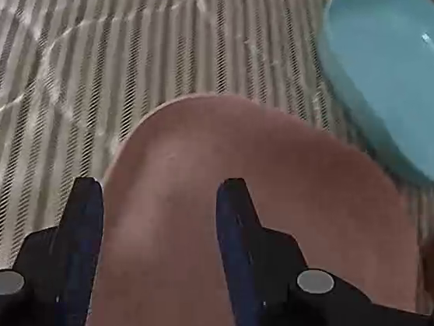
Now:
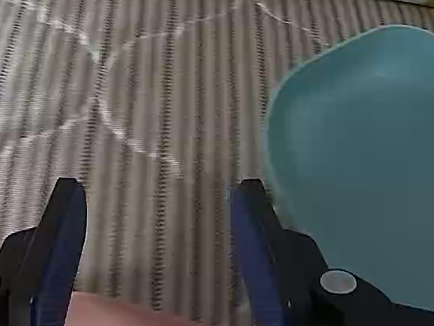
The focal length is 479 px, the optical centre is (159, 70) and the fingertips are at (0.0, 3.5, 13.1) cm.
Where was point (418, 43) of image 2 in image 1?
out of view
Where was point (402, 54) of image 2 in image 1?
[400, 4]
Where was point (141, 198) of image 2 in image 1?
[233, 66]
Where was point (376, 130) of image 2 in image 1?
[384, 50]
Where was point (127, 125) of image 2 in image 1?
[220, 17]
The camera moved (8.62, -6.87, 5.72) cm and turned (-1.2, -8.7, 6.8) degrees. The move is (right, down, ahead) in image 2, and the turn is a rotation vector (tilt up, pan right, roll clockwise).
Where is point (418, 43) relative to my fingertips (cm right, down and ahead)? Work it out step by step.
In image 1: out of view, so can't triangulate
Estimated depth ≈ 22.4 cm
Right of the camera ≈ 13.5 cm
Down from the camera ≈ -1.4 cm
Offset = (right, down, depth) − fingertips = (13.5, -1.4, 22.4) − (0.0, 3.5, 13.1) = (13.5, -4.9, 9.3) cm
Between the fingers? no
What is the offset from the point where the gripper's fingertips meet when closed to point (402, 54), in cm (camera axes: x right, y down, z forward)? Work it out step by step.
In image 1: (400, 4)
Lens distortion: too large to triangulate
Estimated depth ≈ 22.5 cm
Right of the camera ≈ 12.6 cm
Down from the camera ≈ -0.8 cm
Offset = (right, down, depth) − fingertips = (12.6, -0.8, 22.5) − (0.0, 3.5, 13.1) = (12.6, -4.3, 9.4) cm
Between the fingers? no
